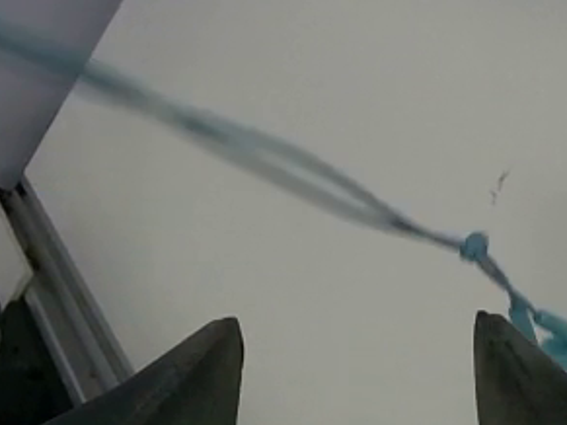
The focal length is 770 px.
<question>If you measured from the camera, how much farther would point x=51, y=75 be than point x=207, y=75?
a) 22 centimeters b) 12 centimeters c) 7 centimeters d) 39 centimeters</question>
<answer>a</answer>
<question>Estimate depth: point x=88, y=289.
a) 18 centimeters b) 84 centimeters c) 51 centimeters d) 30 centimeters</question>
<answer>c</answer>
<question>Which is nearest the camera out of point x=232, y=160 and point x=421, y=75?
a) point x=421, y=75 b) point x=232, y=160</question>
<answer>a</answer>
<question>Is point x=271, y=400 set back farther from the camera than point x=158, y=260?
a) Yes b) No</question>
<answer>b</answer>
